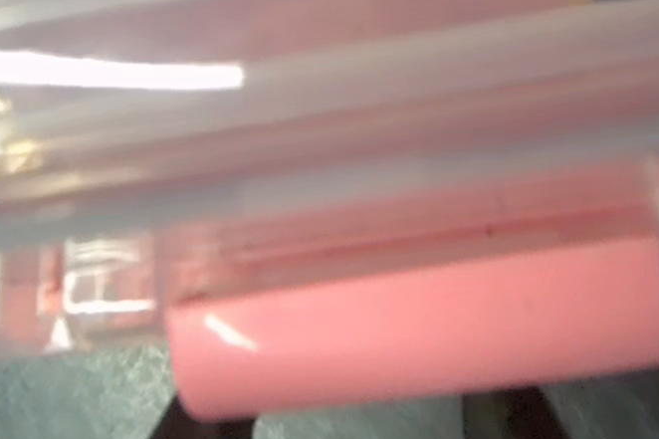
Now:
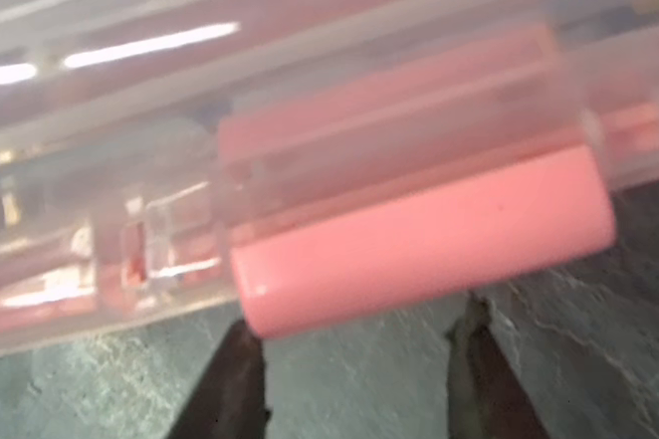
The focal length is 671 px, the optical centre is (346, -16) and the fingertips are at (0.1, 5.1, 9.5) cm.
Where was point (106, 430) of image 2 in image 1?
[90, 375]
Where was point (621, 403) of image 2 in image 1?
out of view
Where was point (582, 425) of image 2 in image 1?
[622, 420]
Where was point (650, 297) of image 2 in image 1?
out of view
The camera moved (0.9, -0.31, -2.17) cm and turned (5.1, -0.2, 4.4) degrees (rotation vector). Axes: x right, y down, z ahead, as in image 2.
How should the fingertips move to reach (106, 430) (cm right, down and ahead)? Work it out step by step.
Match in image 1: (90, 375)
Lens distortion: small, but non-square pixels can throw off triangulation
Depth ≈ 16.1 cm
Right of the camera ≈ -5.8 cm
Down from the camera ≈ 10.0 cm
Offset = (right, down, depth) − fingertips = (-5.8, 10.0, 16.1) − (0.1, 5.1, 9.5) = (-5.9, 4.9, 6.6) cm
Between the fingers? no
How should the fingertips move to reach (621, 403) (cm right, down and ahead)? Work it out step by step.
Match in image 1: out of view, so can't triangulate
Depth ≈ 14.0 cm
Right of the camera ≈ 5.7 cm
Down from the camera ≈ 8.2 cm
Offset = (right, down, depth) − fingertips = (5.7, 8.2, 14.0) − (0.1, 5.1, 9.5) = (5.6, 3.1, 4.5) cm
Between the fingers? no
